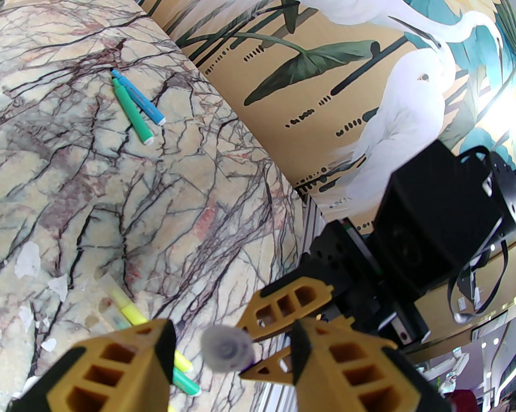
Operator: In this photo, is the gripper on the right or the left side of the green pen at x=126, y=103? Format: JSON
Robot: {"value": "right"}
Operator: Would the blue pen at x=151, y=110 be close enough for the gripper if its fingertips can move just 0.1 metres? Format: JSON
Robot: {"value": false}
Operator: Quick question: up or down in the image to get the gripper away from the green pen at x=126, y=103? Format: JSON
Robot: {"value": "down"}
